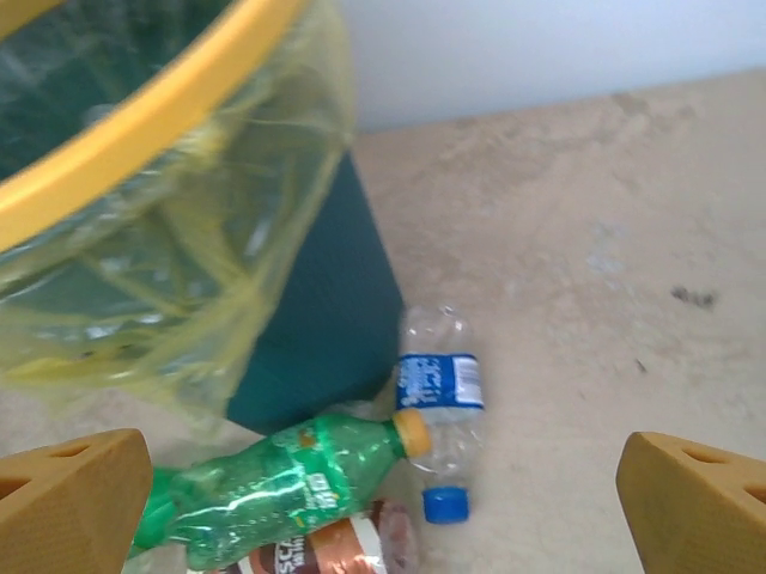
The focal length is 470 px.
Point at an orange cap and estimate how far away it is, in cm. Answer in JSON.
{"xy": [408, 421], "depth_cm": 29.2}
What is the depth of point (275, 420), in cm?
34.9
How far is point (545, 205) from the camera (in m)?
0.459
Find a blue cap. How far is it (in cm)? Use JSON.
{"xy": [445, 502], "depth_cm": 30.8}
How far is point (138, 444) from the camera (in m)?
0.092
